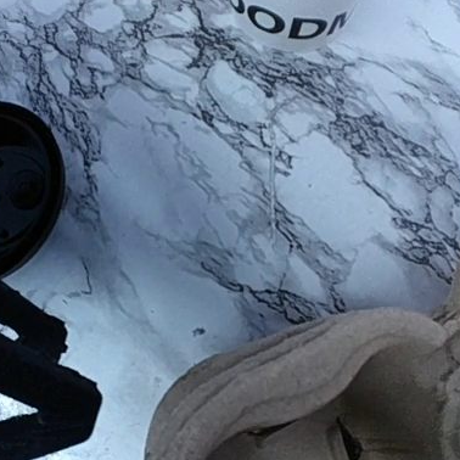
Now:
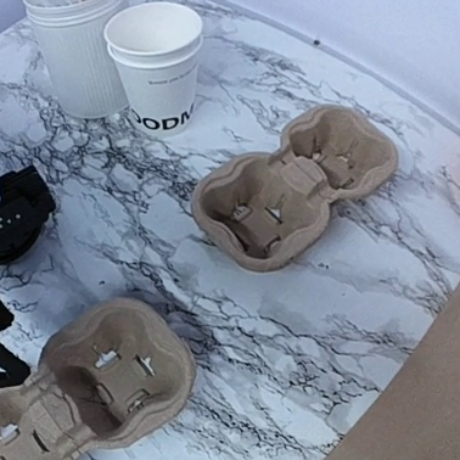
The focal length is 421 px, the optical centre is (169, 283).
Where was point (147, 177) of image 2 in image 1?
[285, 95]
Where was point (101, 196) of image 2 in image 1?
[190, 129]
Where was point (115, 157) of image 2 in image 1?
[212, 47]
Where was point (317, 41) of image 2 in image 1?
out of view
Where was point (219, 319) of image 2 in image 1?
hidden
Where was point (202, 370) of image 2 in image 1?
out of view
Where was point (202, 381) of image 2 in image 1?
out of view
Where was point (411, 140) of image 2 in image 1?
out of view
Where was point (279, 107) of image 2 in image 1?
out of view
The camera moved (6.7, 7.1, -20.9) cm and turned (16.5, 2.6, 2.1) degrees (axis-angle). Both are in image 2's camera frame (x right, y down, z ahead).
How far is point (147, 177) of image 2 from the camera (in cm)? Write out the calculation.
Match in image 1: (285, 95)
Lens distortion: too large to triangulate
Depth by eye ≈ 41.7 cm
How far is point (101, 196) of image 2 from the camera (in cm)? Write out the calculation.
Match in image 1: (190, 129)
Lens distortion: too large to triangulate
Depth by eye ≈ 41.1 cm
